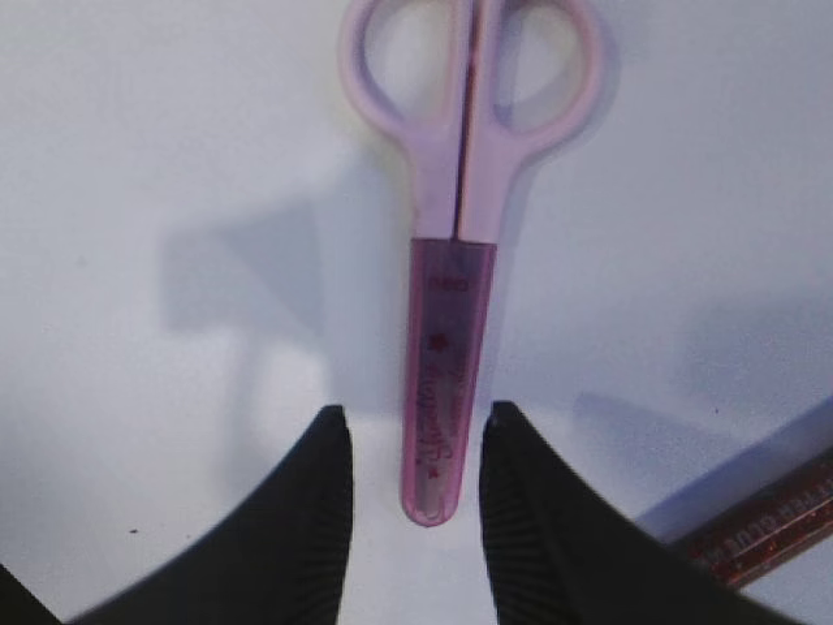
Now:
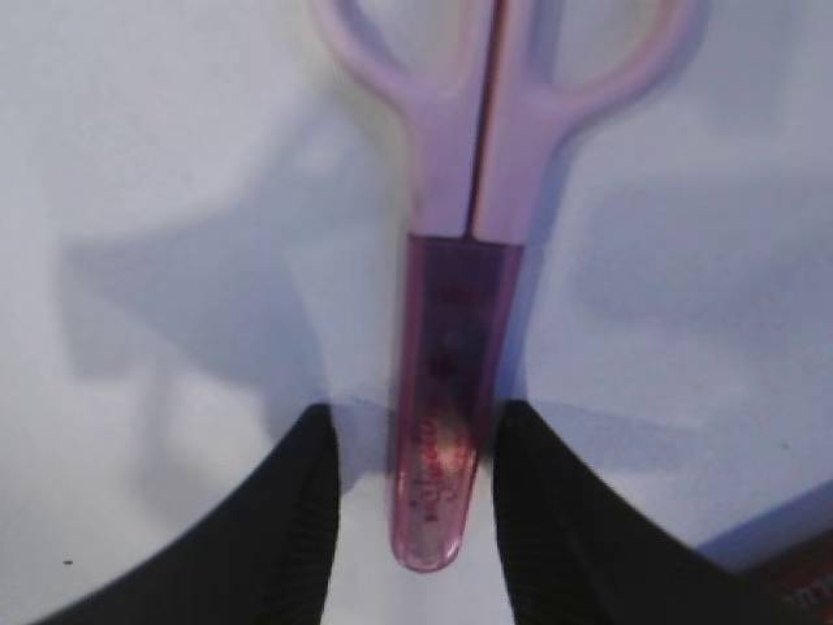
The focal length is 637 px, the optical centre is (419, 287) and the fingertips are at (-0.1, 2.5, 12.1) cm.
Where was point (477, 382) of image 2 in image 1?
[466, 354]
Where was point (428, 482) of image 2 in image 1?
[430, 442]
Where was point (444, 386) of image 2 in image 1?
[441, 357]
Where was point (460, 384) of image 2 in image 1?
[453, 356]
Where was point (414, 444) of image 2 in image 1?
[418, 407]
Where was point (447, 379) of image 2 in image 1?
[443, 351]
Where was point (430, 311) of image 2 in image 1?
[428, 297]
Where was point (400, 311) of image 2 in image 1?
[405, 303]
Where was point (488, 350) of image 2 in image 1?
[474, 329]
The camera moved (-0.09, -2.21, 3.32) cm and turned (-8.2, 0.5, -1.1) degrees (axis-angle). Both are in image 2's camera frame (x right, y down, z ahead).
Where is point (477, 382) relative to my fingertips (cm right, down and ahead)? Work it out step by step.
In image 1: (466, 354)
Lens distortion: small
Corrected for the turn = (466, 354) rotated by (8.2, -0.5, 1.1) degrees = (460, 263)
Shift in y = 263 - 382 = -119 px
Pixels from centre = 263 - 287 = -24 px
Depth = (focal length * move down - pixels from centre * move ahead) / shift = (637 * (-2.21) - (-24) * 3.32) / (-119) = (-1407.77 - (-79.68)) / (-119) = -1328.09 / (-119) = 11.2 cm
Right of the camera = (x - centre x) * depth / focal length = (477 - 419) * 11.2 / 637 = 1.0 cm
Down from the camera = (y - centre y) * depth / focal length = (382 - 287) * 11.2 / 637 = 1.7 cm
Offset = (right, down, depth) - fingertips = (1.0, 1.7, 11.2) - (-0.1, 2.5, 12.1) = (1.1, -0.8, -0.9) cm
Is that point where the fingertips would close? maybe
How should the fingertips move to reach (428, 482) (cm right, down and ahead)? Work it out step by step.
In image 1: (430, 442)
Lens distortion: small
Corrected for the turn = (430, 442) rotated by (8.2, -0.5, 1.1) degrees = (422, 348)
Shift in y = 348 - 482 = -134 px
Pixels from centre = 348 - 287 = 61 px
Depth = (focal length * move down - pixels from centre * move ahead) / shift = (637 * (-2.21) - 61 * 3.32) / (-134) = (-1407.77 - 202.52) / (-134) = -1610.29 / (-134) = 12.0 cm
Right of the camera = (x - centre x) * depth / focal length = (428 - 419) * 12.0 / 637 = 0.2 cm
Down from the camera = (y - centre y) * depth / focal length = (482 - 287) * 12.0 / 637 = 3.7 cm
Offset = (right, down, depth) - fingertips = (0.2, 3.7, 12.0) - (-0.1, 2.5, 12.1) = (0.3, 1.2, -0.1) cm
Is that point where the fingertips would close? yes
